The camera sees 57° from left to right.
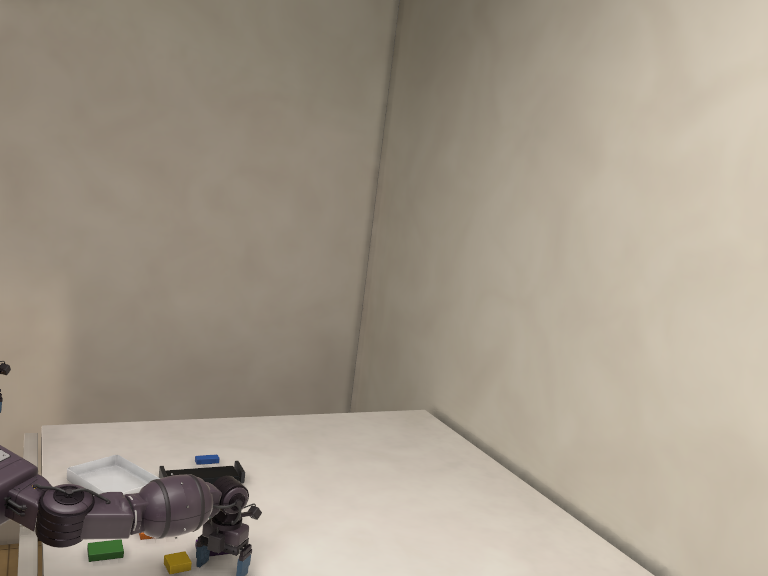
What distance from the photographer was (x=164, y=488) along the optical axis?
4.841ft

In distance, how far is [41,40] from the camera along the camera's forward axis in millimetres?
2790

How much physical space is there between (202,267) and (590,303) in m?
1.819

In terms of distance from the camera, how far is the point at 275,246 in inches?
132.54

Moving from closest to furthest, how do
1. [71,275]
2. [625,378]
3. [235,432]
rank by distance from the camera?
[625,378]
[235,432]
[71,275]

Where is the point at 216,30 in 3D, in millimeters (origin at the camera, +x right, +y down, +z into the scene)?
(-722, -1110, 3063)

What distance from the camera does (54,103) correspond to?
285.2cm

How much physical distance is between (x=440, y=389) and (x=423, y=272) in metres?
0.515

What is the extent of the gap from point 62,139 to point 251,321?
1135 millimetres

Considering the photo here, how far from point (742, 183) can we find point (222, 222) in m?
2.212

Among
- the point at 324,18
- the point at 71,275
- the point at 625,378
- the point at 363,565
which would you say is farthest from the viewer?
the point at 324,18

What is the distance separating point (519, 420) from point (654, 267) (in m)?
0.766

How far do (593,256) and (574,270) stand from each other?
0.092m

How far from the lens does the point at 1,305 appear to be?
2.913 m

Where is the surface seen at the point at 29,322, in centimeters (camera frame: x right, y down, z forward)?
(-148.3, 14.4, 297.1)

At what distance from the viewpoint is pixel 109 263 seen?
120.52 inches

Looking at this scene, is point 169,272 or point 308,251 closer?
point 169,272

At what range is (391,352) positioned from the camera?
331.9 cm

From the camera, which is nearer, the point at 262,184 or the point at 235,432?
the point at 235,432

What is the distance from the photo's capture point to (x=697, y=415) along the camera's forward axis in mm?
1793

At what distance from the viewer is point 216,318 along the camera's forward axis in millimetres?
3312

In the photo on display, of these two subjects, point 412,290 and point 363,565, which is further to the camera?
point 412,290

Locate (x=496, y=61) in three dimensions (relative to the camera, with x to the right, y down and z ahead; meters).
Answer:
(0.419, -0.844, 2.648)
